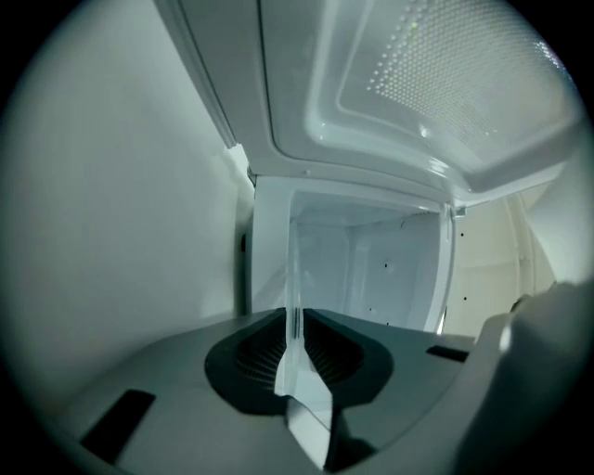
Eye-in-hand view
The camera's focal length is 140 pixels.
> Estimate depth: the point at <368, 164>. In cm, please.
7.3 centimetres.
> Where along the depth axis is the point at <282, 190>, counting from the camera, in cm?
10.3 centimetres.
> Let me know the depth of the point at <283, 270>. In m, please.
0.106 metres.
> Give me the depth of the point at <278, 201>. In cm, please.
10.4 centimetres.
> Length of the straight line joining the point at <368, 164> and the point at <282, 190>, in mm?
63 millimetres.
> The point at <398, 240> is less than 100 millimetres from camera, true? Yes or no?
No.
